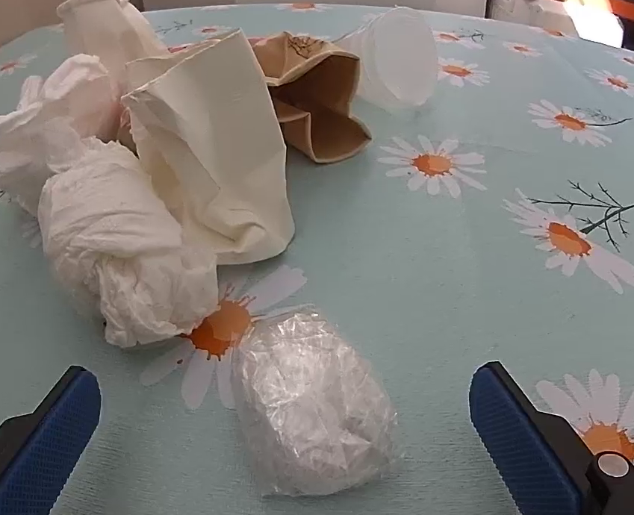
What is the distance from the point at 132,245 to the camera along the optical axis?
0.119 meters

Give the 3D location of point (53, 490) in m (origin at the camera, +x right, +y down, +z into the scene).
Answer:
(-0.055, 0.051, 0.077)

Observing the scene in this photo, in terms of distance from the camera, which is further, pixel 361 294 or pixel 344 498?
pixel 361 294

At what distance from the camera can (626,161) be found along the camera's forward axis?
236 millimetres

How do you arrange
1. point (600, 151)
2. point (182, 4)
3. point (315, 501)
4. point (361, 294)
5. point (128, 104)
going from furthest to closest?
1. point (182, 4)
2. point (600, 151)
3. point (361, 294)
4. point (128, 104)
5. point (315, 501)

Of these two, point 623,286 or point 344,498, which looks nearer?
point 344,498

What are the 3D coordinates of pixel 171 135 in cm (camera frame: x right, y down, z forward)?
(-4.6, -3.9, 13.8)

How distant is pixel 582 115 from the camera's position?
0.278 m

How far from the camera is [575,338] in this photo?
0.143m

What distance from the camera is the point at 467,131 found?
0.247 metres

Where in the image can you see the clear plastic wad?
[316,409]

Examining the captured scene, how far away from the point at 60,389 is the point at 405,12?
24.4 cm

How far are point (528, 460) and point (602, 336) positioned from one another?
86mm

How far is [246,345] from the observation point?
0.120 meters

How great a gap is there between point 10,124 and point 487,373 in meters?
0.181

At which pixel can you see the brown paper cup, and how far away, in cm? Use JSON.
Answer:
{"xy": [323, 103], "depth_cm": 20.5}

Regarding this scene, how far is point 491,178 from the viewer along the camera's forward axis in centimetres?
21.2

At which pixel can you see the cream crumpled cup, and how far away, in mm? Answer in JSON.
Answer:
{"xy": [215, 148], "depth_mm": 152}

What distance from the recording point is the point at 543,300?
15.6cm
